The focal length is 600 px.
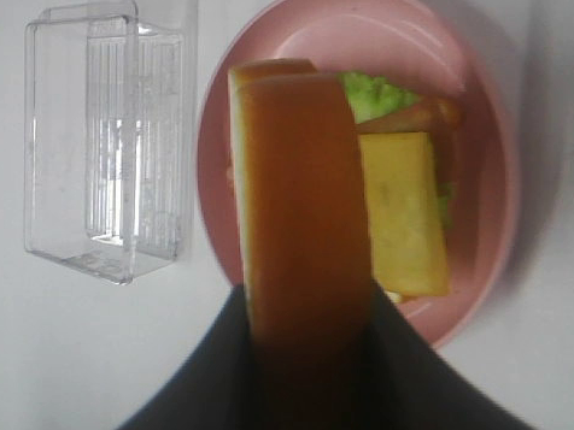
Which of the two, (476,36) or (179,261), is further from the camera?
(179,261)

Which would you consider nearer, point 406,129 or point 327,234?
point 327,234

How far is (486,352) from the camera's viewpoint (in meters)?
0.313

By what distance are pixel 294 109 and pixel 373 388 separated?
0.142 ft

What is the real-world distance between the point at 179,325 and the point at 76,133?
195 millimetres

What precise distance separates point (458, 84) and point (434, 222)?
0.232ft

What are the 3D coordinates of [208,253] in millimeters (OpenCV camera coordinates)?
(-56, 27, 435)

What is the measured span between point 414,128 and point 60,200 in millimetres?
368

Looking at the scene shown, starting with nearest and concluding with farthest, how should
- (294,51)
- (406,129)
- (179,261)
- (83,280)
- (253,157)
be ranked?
(253,157), (406,129), (294,51), (179,261), (83,280)

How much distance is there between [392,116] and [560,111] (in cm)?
7.7

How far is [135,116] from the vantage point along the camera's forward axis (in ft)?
1.535

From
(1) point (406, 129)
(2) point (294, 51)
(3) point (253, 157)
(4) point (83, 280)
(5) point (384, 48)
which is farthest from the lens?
(4) point (83, 280)

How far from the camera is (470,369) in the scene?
31.9 centimetres

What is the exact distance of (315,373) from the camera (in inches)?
3.74

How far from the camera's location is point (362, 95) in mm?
309

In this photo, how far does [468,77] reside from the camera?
0.289m

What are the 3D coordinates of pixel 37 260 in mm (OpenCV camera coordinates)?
(-237, 43, 585)

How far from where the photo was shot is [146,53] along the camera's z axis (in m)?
0.458

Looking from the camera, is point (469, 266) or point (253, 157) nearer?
point (253, 157)

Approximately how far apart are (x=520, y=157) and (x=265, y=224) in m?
0.234

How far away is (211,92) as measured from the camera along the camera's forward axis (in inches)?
14.80

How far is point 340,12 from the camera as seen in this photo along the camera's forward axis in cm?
33.2

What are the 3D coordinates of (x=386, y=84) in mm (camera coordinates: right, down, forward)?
(50, -66, 299)
